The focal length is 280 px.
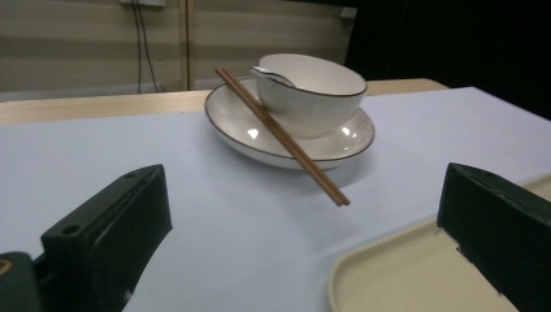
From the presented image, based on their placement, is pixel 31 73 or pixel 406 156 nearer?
pixel 406 156

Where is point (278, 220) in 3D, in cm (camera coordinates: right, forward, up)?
(0.2, 22.0, -5.0)

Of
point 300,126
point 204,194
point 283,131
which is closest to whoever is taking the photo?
point 204,194

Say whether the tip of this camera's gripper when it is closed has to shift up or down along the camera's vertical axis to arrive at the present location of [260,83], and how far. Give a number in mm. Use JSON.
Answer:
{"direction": "up", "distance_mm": 76}

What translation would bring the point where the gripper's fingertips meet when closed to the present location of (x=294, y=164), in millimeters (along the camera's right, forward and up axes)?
(7, 132, 0)

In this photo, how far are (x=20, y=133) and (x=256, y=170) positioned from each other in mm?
217

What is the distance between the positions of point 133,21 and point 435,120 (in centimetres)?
121.9

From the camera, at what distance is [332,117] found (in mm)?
266

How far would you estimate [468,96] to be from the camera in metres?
0.545

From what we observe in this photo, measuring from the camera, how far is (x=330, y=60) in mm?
1837

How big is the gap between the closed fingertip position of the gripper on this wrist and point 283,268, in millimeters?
98

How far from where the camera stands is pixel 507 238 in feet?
0.226

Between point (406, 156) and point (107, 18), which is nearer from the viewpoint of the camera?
point (406, 156)

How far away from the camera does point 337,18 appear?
1684 mm

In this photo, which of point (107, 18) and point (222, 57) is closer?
point (107, 18)

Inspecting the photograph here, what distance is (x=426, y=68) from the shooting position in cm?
122.9

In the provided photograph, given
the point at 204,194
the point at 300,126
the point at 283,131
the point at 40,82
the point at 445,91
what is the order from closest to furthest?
1. the point at 204,194
2. the point at 283,131
3. the point at 300,126
4. the point at 445,91
5. the point at 40,82

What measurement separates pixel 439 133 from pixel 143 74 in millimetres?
1279

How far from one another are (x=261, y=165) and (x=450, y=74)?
1.169 metres

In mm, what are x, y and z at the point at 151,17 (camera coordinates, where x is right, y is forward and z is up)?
(-529, 1193, 591)

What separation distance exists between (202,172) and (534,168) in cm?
40.2

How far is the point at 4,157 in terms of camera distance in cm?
22.6

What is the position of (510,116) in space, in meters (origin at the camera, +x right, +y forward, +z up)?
(0.412, 0.492, 0.070)

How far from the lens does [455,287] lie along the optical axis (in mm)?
188

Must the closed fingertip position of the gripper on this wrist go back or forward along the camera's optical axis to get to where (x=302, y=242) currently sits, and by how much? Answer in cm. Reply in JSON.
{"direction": "forward", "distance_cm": 9.2}

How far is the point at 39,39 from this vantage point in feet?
3.416

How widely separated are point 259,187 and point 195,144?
0.278 ft
